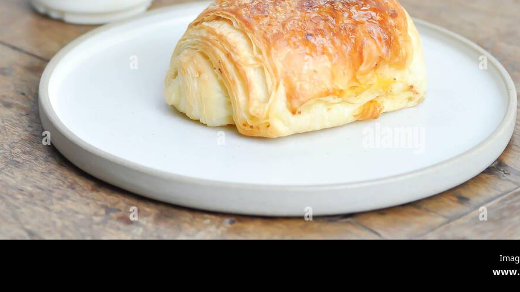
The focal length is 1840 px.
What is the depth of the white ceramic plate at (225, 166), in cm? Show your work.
Opposite edges: (39, 91), (512, 133)
Actual size ≈ 20.7 cm
Size in the image = √((512 - 39)² + (133 - 91)²) = 475 px
Depth = focal length × actual size / size in the image = 1840 × 20.7 / 475 = 80.2 cm
